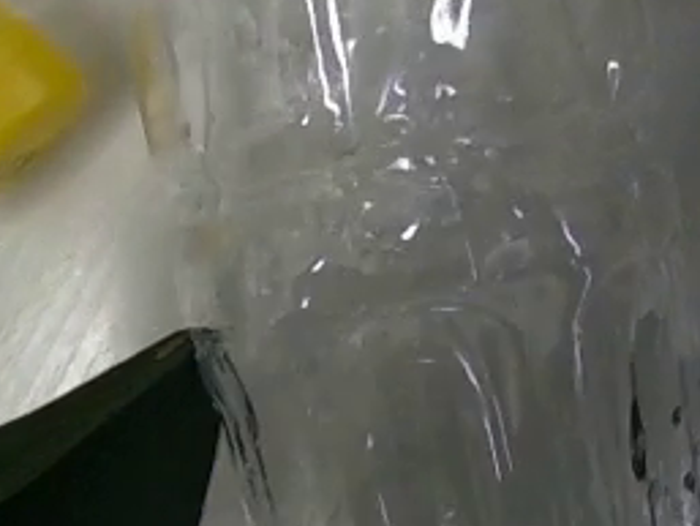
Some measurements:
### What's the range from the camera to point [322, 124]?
5.9 inches

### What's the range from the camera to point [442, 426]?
5.8 inches

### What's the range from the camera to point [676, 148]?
6.6 inches

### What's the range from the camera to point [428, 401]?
5.8 inches

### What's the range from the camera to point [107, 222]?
6.7 inches

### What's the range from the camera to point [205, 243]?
6.2 inches

